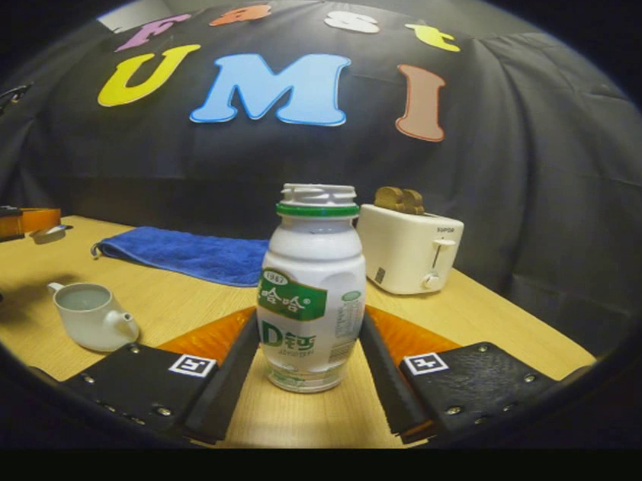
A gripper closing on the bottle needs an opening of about 5.3cm.
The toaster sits 29.9cm from the camera.
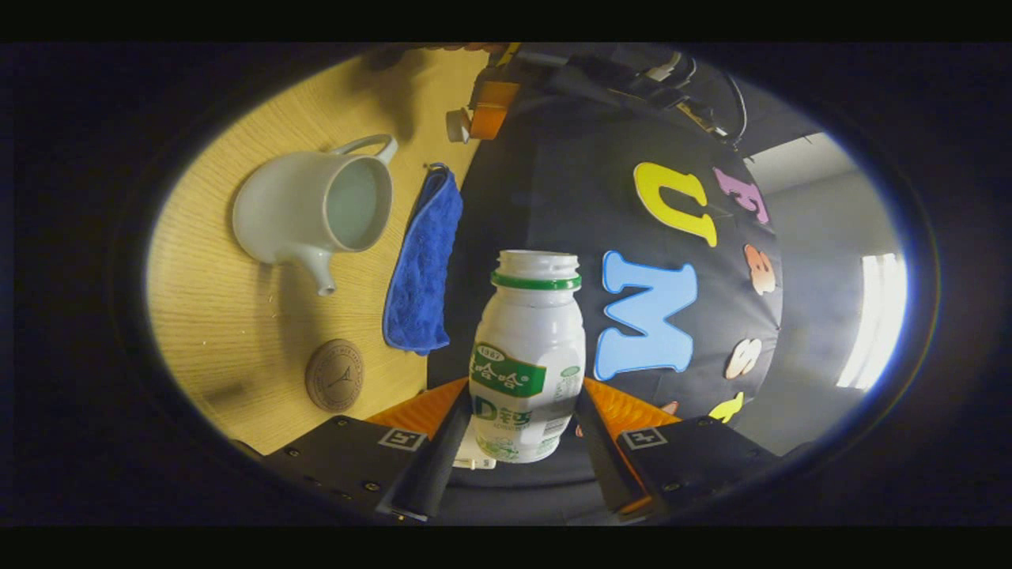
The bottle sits 9.9cm from the camera.
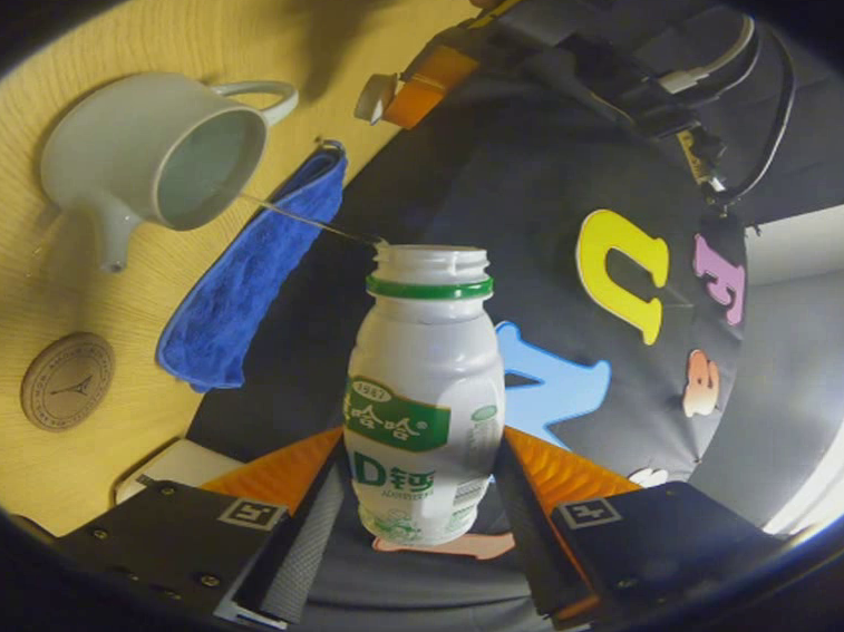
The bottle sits 9.8cm from the camera.
